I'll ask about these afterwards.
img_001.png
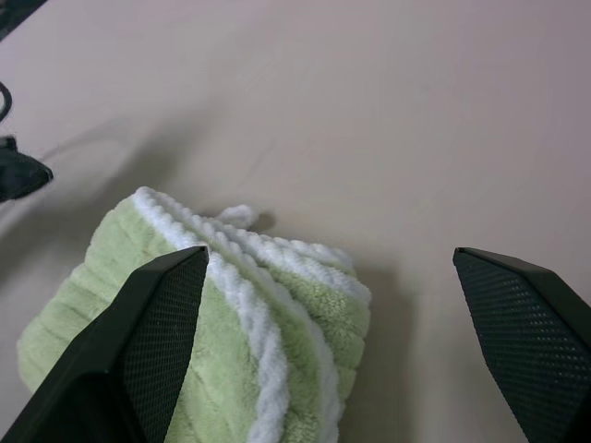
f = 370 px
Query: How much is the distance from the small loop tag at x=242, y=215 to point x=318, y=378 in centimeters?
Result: 10.8 centimeters
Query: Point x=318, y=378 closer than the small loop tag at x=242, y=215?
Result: yes
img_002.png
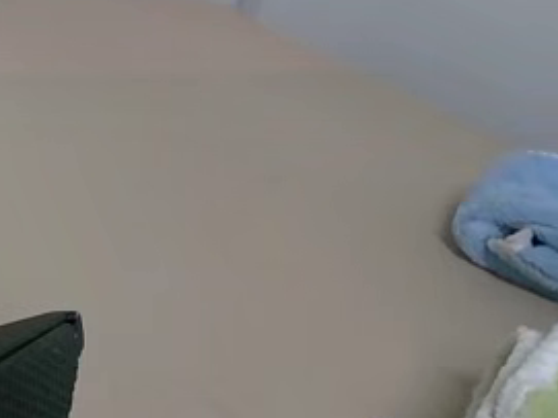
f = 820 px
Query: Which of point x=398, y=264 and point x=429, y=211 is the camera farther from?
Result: point x=429, y=211
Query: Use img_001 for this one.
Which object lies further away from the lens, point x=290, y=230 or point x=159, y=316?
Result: point x=290, y=230
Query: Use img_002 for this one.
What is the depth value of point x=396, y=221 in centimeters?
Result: 44.4 centimeters
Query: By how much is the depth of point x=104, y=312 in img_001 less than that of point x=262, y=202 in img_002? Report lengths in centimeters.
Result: 34.1 centimeters
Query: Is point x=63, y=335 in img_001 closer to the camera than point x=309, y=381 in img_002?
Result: yes
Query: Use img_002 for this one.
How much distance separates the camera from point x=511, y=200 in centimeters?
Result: 42.5 centimeters
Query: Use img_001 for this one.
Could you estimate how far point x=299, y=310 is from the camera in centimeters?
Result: 14.0 centimeters
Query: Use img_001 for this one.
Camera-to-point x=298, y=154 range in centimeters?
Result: 23.2 centimeters
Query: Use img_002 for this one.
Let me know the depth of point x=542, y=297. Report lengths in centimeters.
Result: 41.3 centimeters
